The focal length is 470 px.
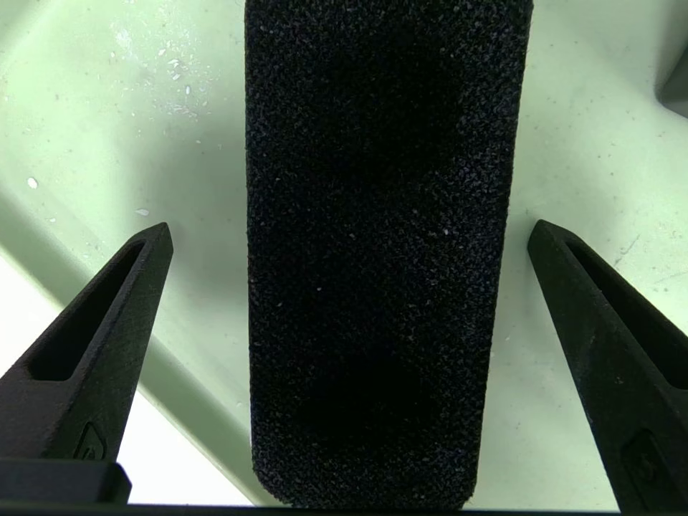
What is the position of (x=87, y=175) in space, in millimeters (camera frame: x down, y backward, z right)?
(-23, -126, -73)

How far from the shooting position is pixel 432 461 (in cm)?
10.2

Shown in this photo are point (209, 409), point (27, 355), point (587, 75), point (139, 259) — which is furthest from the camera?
point (209, 409)

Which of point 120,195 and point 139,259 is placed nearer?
point 139,259

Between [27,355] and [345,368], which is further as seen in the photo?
[345,368]

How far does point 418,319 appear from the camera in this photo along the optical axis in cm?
9.7

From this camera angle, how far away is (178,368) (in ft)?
0.46

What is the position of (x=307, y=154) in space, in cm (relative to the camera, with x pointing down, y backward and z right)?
(-2.0, -9.1, -0.7)

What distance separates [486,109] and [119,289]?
0.08 m

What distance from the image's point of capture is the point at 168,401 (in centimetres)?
13.6

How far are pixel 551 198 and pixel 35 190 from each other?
0.468 ft

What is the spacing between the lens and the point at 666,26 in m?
0.11

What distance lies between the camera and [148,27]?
0.12 m

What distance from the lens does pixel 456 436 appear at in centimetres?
10.2

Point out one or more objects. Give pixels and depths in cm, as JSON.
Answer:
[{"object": "eraser", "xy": [379, 236], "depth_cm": 9.4}]

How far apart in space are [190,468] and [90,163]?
102 mm

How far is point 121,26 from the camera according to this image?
116mm

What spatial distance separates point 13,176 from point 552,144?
0.15 metres
